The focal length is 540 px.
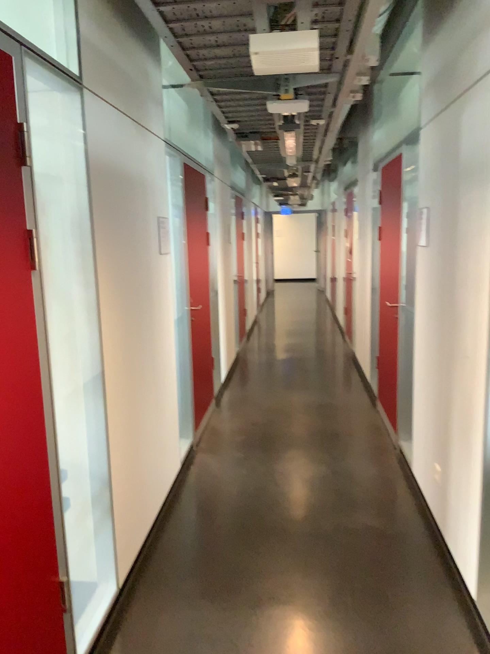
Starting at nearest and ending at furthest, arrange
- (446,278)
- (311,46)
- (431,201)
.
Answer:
1. (311,46)
2. (446,278)
3. (431,201)

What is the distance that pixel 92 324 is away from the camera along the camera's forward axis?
2.13 metres

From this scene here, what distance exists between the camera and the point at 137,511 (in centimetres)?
273

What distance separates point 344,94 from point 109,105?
1.34 m

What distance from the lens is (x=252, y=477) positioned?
3.59m

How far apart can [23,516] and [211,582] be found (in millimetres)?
1229

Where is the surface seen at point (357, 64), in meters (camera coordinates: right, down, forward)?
(0.58, -1.31, 2.79)

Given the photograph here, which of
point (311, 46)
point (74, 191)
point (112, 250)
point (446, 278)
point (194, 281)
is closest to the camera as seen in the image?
point (74, 191)

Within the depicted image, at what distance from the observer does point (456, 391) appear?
2441 mm

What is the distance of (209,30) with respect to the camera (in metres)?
2.07

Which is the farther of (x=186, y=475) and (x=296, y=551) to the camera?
(x=186, y=475)

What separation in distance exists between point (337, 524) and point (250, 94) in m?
2.38

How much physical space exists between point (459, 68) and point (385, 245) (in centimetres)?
186

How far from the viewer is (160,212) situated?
3.12m

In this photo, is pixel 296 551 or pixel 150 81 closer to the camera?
pixel 296 551

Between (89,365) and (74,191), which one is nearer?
(74,191)

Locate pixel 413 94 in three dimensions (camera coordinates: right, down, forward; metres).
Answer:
(0.97, -1.28, 3.11)

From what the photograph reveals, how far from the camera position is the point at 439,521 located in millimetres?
2715

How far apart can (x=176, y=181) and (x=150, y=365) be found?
1370 mm

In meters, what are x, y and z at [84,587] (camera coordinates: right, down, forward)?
(-0.58, 0.98, 1.99)

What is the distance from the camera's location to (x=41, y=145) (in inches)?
67.8

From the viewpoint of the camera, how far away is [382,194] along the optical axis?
413 centimetres

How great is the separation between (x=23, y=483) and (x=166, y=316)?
1702mm
